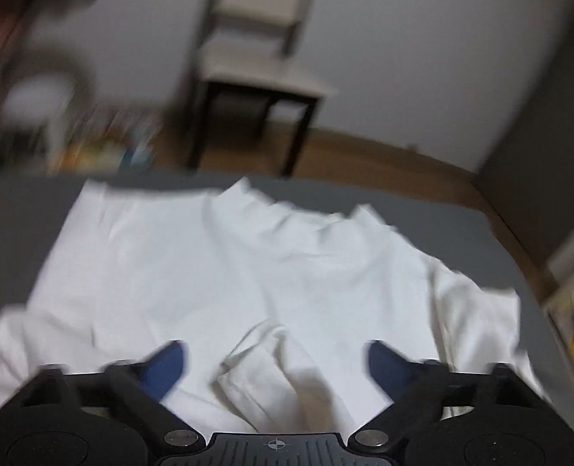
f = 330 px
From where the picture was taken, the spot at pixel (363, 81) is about 1.46 m away.
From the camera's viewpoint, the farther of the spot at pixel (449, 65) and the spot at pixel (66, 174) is the spot at pixel (449, 65).
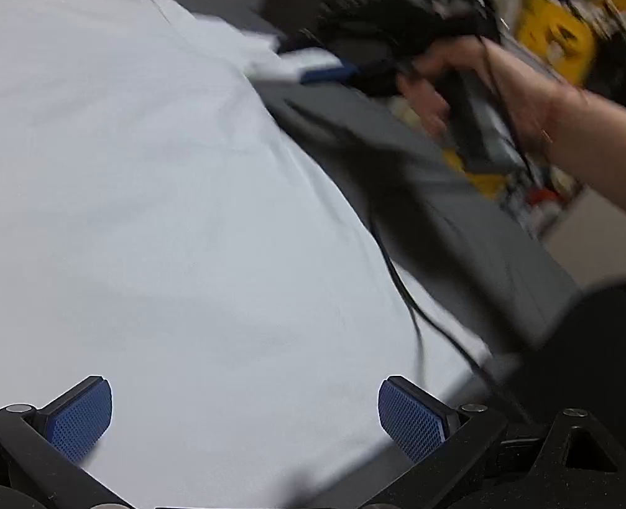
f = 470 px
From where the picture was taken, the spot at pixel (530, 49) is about 1.45 m away.
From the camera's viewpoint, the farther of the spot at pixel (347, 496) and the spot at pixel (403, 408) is the spot at pixel (347, 496).
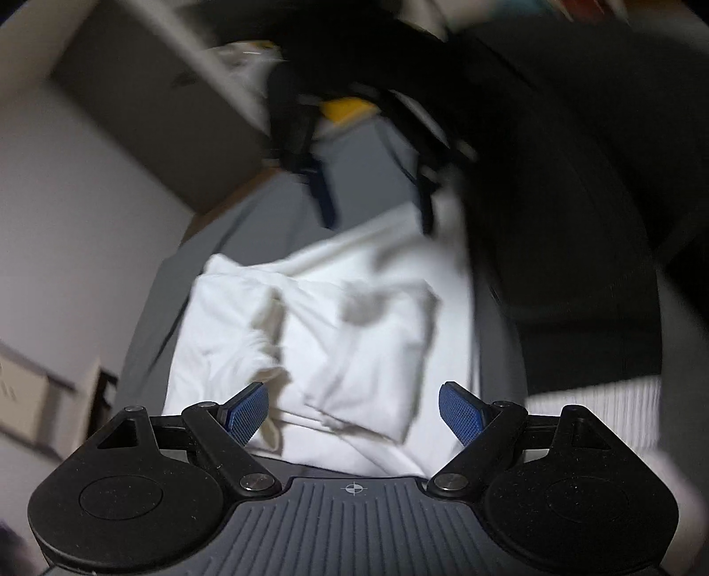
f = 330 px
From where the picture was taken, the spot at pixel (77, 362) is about 1.26 m away.
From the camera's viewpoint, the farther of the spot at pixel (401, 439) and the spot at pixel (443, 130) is the spot at pixel (401, 439).
